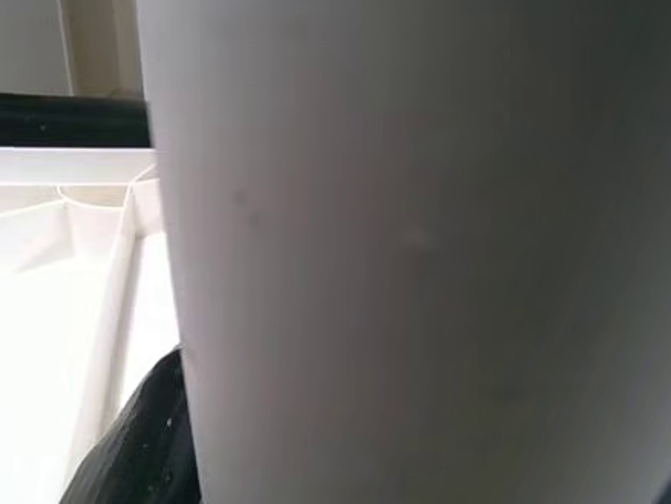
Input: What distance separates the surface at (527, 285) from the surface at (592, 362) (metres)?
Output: about 0.01 metres
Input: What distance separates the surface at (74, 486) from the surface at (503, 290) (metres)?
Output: about 0.05 metres
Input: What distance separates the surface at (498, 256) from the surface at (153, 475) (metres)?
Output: about 0.04 metres
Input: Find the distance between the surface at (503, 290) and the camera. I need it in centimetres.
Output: about 5 centimetres
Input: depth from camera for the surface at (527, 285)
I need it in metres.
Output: about 0.05 metres
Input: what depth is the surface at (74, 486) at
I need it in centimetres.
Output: about 6 centimetres
